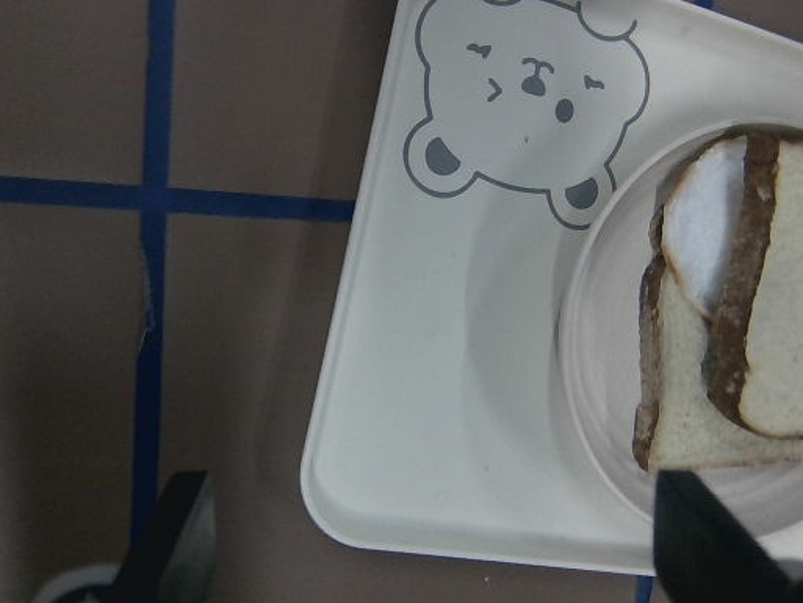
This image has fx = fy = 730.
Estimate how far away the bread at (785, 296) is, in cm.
33.0
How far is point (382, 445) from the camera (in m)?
0.315
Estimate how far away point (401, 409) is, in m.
0.316
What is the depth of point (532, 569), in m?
0.341
